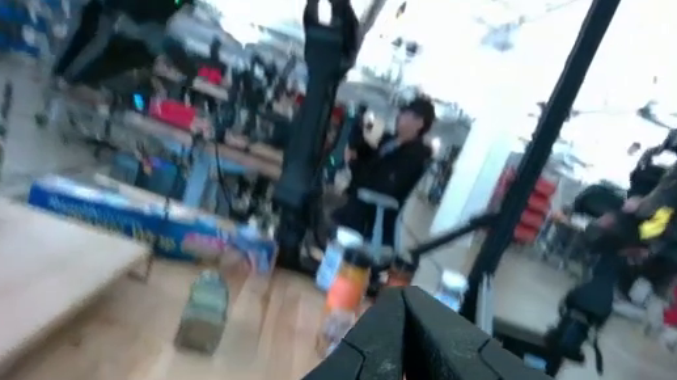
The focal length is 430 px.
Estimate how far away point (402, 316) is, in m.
0.085
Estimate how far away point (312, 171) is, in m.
0.703
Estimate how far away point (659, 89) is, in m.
3.610
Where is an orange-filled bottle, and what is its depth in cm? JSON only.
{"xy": [345, 295], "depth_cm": 62.2}
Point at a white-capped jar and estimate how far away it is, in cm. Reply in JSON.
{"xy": [347, 240], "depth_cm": 68.8}
